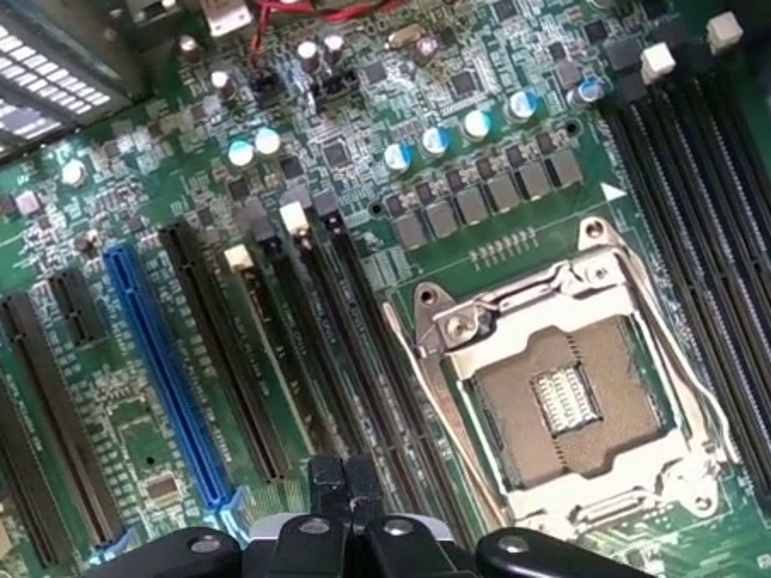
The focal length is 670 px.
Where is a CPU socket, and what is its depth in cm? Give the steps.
Location: (563, 399)
Endpoints: (523, 278), (616, 518)
Size in pixels = √((616 - 523)² + (518 - 278)²) = 257 px
Physical size ≈ 8.2 cm
Depth = focal length · physical size / size in pixels = 670 · 8.2 / 257 = 21.4 cm
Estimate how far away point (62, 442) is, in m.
0.220
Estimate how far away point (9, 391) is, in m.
0.230
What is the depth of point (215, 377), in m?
0.223
